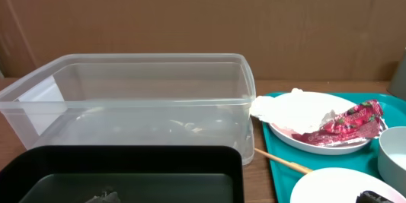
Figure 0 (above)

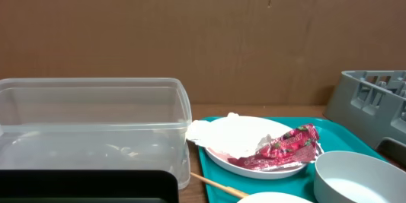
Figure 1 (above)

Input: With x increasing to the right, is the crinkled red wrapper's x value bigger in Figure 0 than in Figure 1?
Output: Yes.
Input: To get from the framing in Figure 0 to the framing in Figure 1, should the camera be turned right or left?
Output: Right.
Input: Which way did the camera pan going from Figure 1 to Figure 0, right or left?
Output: Left.
